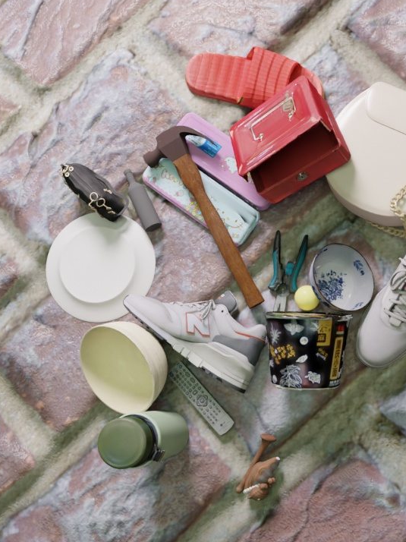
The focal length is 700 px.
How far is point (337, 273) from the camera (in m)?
1.072
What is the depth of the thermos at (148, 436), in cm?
99.9
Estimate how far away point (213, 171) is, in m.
1.147
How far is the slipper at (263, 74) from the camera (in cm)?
117.3
